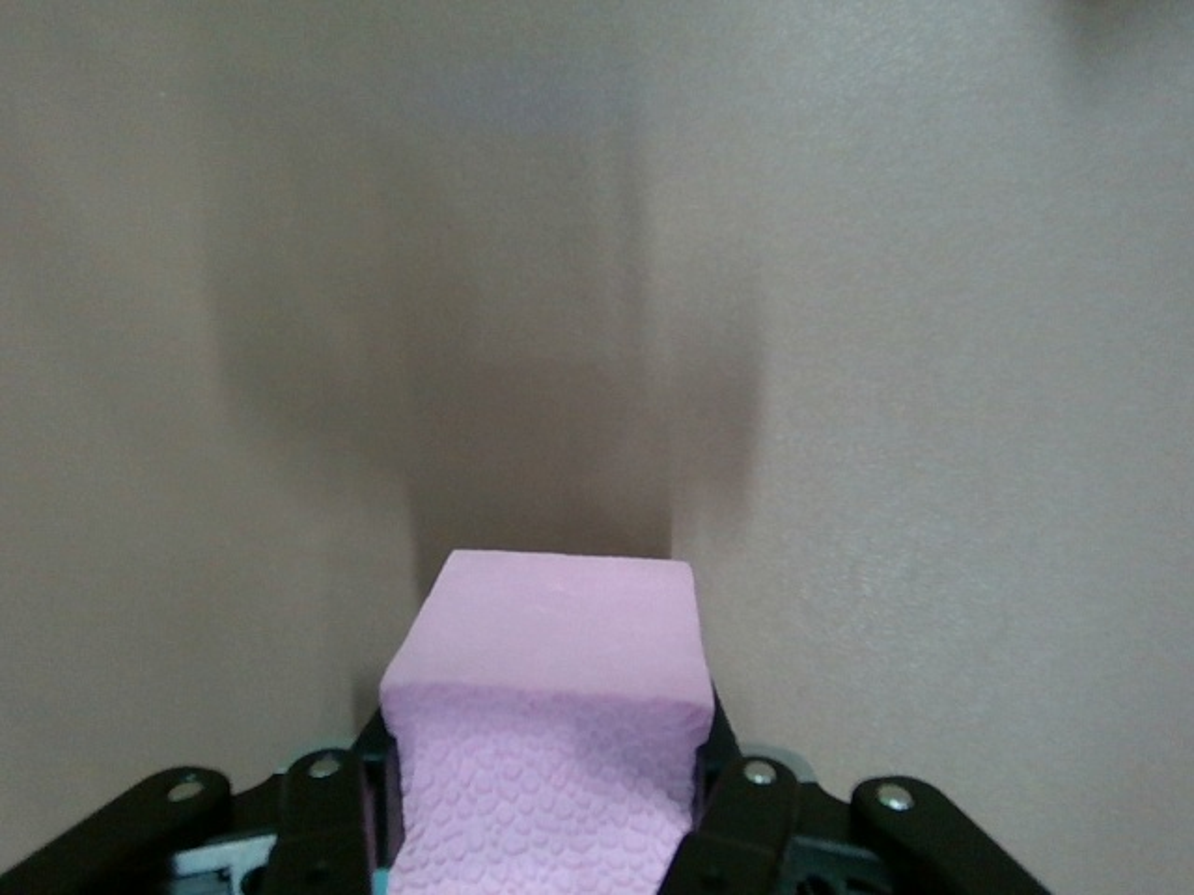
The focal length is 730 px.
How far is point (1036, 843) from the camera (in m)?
0.197
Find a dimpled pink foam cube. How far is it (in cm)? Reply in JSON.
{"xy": [549, 694], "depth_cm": 13.0}
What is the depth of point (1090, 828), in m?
0.194
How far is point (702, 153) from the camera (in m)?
0.175
